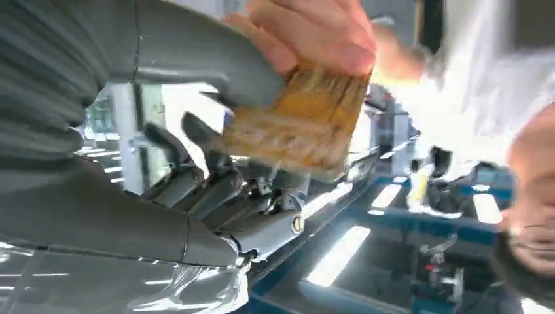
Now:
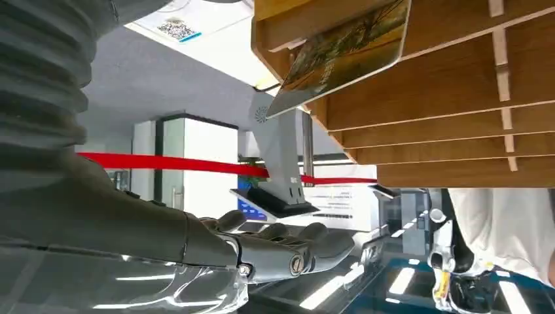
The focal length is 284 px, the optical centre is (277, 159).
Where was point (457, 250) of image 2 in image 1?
[437, 157]
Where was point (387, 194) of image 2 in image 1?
[378, 110]
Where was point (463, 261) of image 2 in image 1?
[440, 167]
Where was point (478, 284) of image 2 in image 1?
[451, 189]
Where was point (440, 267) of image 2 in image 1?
[417, 172]
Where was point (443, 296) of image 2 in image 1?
[418, 200]
